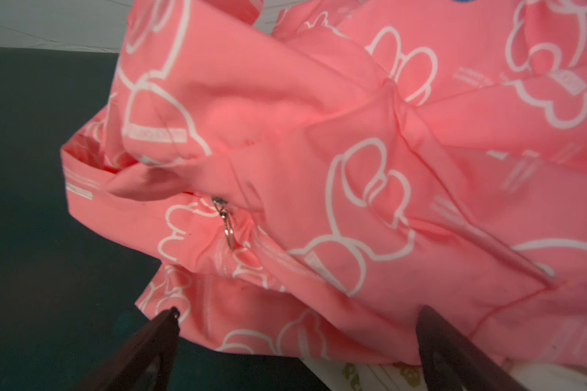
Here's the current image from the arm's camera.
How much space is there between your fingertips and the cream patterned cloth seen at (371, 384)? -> 7.5 cm.
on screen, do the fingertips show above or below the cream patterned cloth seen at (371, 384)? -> Above.
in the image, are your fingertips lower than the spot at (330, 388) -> No.
